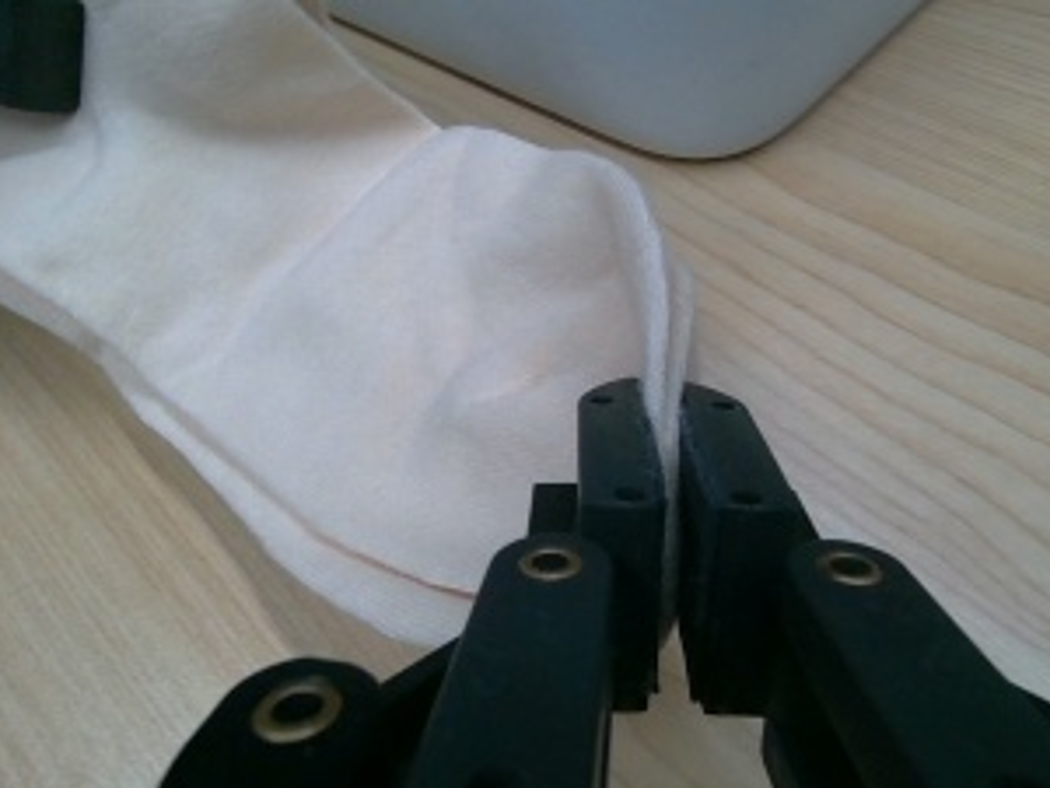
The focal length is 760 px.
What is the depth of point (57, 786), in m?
0.120
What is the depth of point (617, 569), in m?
0.074
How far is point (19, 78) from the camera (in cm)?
13.2
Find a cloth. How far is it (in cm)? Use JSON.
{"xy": [351, 281], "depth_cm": 14.4}
